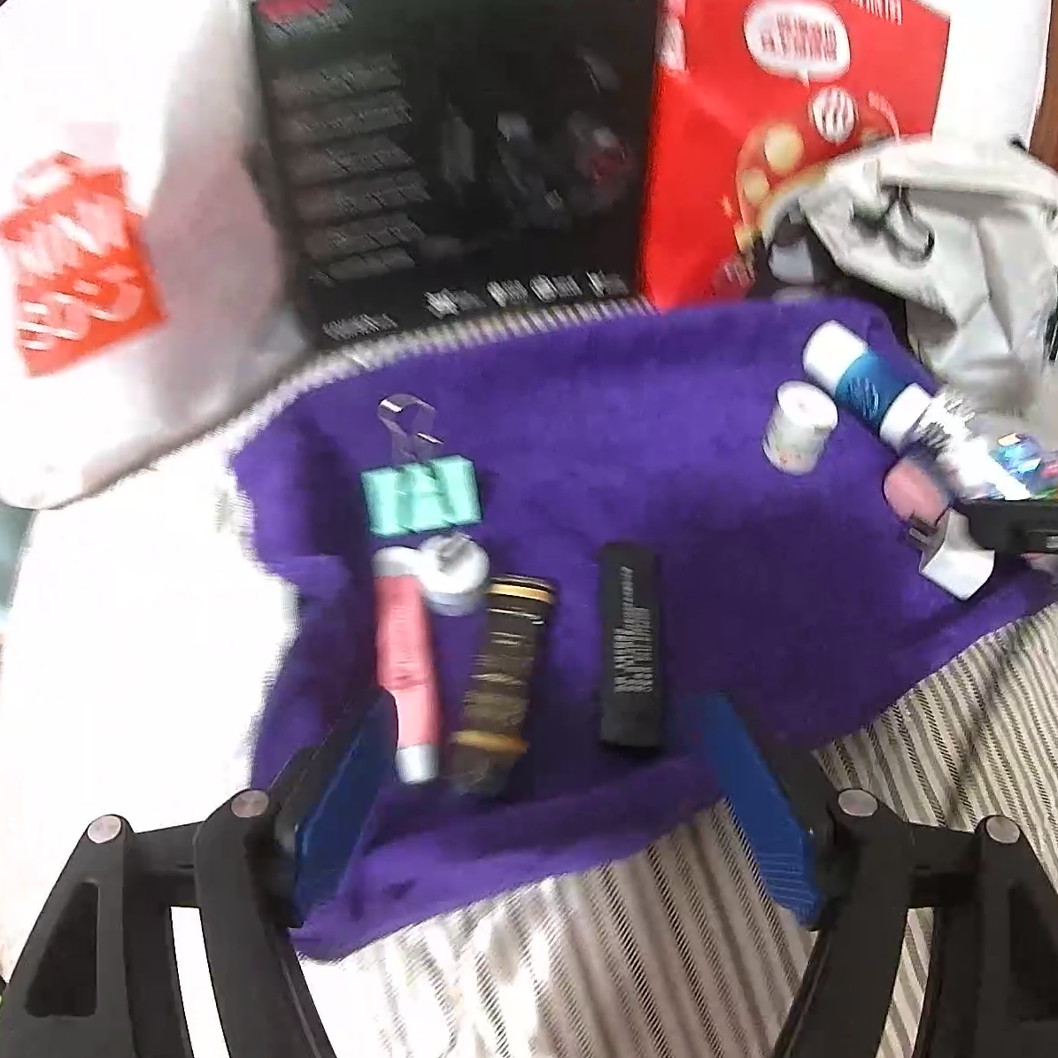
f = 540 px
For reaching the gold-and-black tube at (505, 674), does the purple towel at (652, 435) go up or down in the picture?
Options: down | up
down
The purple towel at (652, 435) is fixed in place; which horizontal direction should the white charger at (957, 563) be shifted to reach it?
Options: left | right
left
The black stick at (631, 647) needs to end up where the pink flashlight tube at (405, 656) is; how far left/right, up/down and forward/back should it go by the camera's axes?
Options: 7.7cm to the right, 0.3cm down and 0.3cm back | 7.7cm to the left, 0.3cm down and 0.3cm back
7.7cm to the left, 0.3cm down and 0.3cm back
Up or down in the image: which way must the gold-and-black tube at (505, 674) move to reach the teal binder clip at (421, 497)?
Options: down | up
up
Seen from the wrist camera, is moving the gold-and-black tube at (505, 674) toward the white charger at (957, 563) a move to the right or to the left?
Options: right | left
right
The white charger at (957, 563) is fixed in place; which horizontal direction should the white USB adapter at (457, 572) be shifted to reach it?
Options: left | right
right
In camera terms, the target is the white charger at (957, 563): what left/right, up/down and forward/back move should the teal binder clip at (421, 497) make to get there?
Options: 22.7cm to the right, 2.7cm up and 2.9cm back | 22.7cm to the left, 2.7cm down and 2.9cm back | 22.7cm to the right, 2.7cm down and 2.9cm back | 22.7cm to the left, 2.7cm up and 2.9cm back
22.7cm to the right, 2.7cm down and 2.9cm back
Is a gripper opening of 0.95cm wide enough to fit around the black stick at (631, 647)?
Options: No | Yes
No
